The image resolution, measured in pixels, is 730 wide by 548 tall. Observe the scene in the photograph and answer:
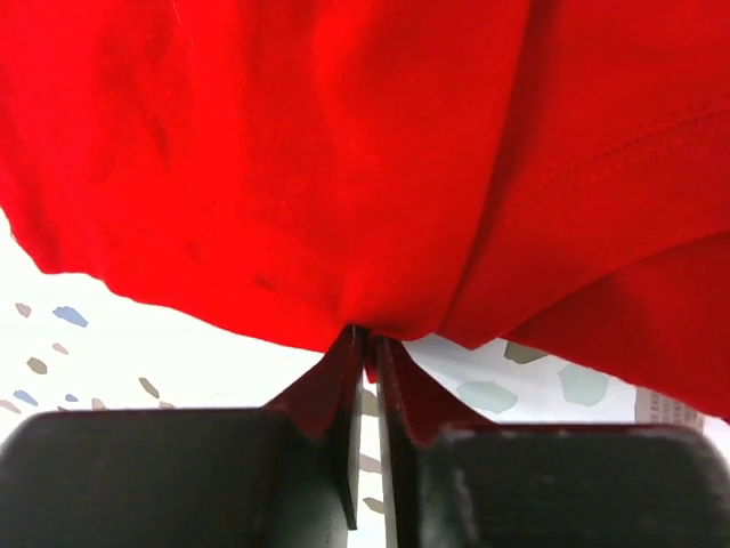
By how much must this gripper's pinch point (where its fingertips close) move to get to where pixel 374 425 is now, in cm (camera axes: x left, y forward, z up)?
(-0.2, 2.7, -3.9)

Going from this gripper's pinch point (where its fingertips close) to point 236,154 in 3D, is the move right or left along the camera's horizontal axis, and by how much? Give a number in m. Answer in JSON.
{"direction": "left", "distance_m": 0.035}

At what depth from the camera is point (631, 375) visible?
113 mm

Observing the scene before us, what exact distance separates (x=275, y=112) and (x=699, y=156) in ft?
0.304

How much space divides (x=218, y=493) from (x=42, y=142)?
160 millimetres

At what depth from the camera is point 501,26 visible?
0.085 meters

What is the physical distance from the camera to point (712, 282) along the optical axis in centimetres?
9.7

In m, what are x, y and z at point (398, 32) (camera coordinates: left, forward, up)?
(-0.005, 0.090, 0.050)

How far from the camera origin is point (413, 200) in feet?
0.360

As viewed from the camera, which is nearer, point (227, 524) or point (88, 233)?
point (227, 524)

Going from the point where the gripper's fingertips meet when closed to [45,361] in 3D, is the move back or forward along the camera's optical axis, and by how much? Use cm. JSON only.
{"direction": "forward", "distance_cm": 8.2}

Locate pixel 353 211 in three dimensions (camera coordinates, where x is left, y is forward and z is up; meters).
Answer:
(0.006, 0.118, 0.018)

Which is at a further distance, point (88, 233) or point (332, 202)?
point (88, 233)

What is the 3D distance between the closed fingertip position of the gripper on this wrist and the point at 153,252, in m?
0.080

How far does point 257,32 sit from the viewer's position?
99 millimetres

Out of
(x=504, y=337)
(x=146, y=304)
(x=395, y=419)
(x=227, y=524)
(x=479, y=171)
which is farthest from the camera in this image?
(x=146, y=304)

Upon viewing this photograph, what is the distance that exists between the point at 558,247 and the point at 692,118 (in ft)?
0.116

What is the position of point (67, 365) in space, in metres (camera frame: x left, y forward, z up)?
(0.157, 0.227, -0.043)

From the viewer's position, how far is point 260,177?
12.0 cm

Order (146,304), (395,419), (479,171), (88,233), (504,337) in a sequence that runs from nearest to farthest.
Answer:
(395,419)
(479,171)
(504,337)
(88,233)
(146,304)

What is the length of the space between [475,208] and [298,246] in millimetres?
51

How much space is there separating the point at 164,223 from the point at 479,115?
0.103m

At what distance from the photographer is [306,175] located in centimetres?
11.7

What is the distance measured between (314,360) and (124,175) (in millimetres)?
88

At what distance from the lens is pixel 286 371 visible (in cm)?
17.6

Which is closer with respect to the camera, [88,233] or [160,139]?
[160,139]

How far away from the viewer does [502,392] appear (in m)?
0.148
